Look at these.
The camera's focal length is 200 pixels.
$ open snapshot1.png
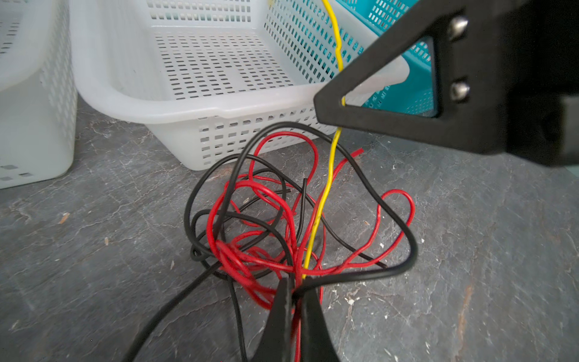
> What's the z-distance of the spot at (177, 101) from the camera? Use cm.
Estimated at 10.6 cm.
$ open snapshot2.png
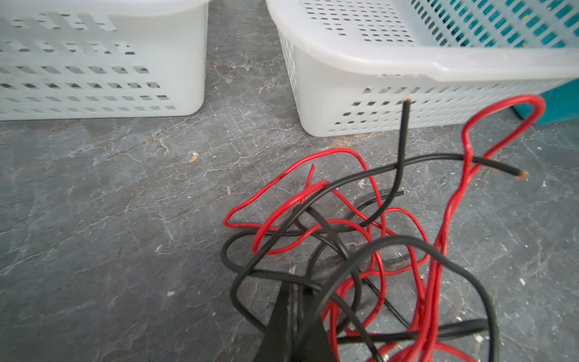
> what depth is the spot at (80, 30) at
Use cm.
8.7 cm from the camera.
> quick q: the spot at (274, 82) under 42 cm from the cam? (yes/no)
yes
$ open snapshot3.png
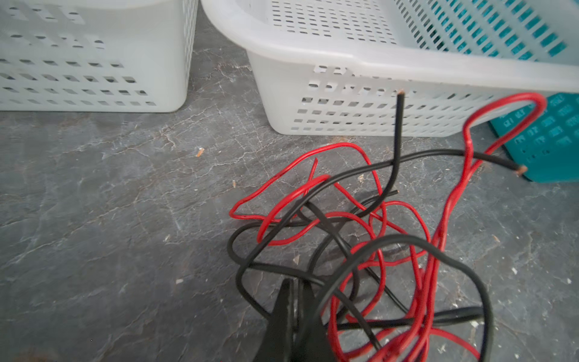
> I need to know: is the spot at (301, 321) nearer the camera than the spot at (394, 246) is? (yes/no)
yes
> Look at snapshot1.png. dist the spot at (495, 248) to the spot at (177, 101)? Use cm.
It's about 35.1 cm.
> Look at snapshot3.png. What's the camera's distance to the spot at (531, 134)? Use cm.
Approximately 20.8 cm.
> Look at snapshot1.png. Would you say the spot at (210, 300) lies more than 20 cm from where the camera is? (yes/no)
no
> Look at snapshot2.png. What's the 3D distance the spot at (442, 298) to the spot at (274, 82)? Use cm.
I get 22.3 cm.
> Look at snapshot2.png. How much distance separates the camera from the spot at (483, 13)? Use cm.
Maybe 21.5 cm.
